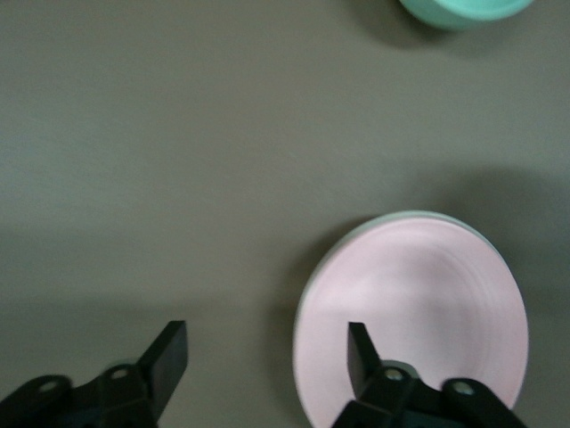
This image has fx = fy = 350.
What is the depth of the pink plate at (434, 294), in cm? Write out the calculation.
Physical span ≈ 17.8 cm
Edges: (296, 327), (522, 302)
Span in pixels = √((522 − 296)² + (327 − 302)²) = 227 px
Distance = focal length × physical span / span in pixels = 350 × 17.8 / 227 = 27.4 cm
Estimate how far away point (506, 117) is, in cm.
30.5
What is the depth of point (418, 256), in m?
0.27
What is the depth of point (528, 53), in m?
0.31
